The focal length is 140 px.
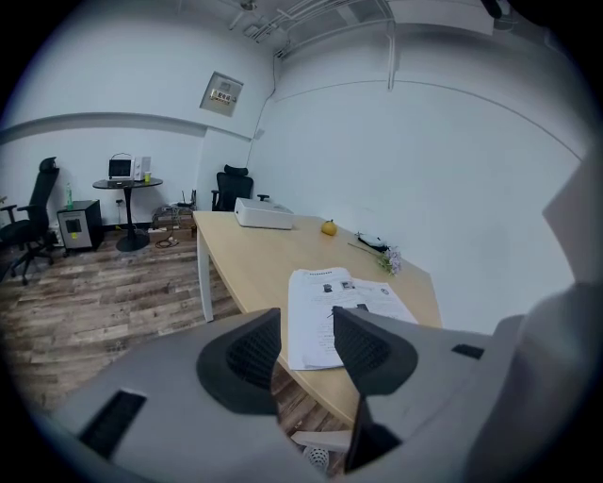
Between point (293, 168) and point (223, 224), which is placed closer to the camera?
point (223, 224)

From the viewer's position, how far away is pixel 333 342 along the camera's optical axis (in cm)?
20.2

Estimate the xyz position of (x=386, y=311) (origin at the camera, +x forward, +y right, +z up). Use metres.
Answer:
(0.309, 0.211, -0.183)

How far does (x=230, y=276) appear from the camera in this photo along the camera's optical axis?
0.29 meters

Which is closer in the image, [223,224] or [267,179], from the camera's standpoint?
[223,224]

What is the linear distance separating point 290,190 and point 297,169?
234mm

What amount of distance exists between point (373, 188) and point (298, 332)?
106.1 cm

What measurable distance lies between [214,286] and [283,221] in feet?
3.10

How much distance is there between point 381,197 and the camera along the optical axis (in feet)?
3.07

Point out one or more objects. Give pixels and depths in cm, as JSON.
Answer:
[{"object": "book", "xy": [316, 311], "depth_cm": 26.1}]

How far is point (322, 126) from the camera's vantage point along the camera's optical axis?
116.8 cm

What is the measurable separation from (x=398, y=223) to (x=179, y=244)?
222.5 centimetres

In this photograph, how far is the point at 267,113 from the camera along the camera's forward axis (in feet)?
5.50

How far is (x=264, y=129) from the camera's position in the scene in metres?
1.75

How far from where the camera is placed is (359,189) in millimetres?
1033

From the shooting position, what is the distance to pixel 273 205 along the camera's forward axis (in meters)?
0.75

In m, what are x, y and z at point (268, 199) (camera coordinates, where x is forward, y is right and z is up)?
(1.783, -0.460, 0.526)

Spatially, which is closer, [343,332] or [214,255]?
[343,332]
